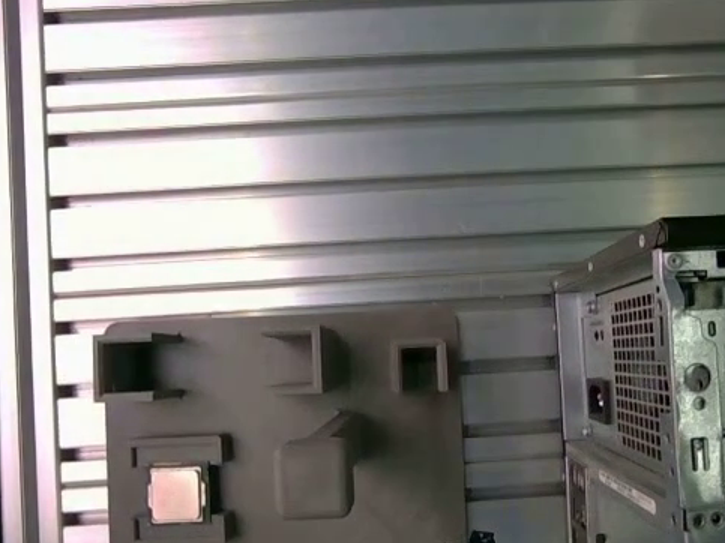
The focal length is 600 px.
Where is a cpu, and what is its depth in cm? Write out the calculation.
Position in the image: (176, 492)
Edge pixels: (147, 495), (206, 495)
Size in the image = 206 - 147 = 59 px
Real size ≈ 3.5 cm
Distance from the camera = focal length · real size / size in the image = 600 · 3.5 / 59 = 35.6 cm
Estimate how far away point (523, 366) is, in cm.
37.8
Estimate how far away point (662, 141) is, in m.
0.384
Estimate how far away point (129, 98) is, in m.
0.380
